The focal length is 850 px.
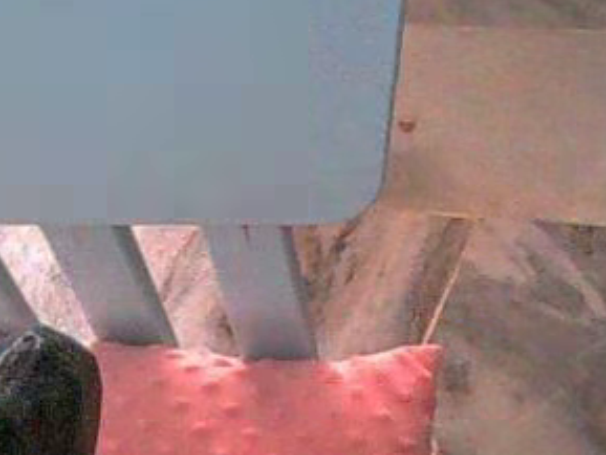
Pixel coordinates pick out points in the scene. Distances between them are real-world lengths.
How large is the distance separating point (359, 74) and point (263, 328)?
183mm

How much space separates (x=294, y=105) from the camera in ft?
1.142

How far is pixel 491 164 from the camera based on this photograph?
975 millimetres

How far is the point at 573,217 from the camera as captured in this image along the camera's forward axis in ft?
3.015

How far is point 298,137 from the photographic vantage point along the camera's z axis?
361 millimetres

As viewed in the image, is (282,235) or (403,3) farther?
(282,235)

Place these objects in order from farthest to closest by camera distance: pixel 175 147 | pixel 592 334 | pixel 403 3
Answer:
pixel 592 334
pixel 175 147
pixel 403 3

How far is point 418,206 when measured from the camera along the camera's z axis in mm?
957

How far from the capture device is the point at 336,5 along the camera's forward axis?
312 millimetres

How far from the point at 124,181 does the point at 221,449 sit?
140 millimetres

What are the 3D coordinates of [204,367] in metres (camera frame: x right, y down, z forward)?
(-0.053, 0.077, 0.459)

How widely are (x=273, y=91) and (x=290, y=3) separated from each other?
0.041 meters

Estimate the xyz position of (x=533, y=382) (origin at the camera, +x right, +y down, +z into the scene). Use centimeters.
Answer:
(22.6, 15.2, 82.0)

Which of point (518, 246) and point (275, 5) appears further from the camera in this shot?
point (518, 246)

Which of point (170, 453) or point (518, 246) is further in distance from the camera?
point (518, 246)

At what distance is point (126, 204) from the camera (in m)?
0.408

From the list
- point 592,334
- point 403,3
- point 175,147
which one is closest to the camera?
point 403,3

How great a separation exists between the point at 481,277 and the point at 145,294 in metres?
0.500

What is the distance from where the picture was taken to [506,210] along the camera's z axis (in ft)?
3.073

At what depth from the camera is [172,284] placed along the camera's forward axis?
0.948 metres

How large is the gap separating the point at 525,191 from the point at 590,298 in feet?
0.485

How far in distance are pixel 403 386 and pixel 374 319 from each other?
1.467 feet

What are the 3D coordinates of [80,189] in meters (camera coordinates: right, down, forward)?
(-0.104, -0.017, 0.405)
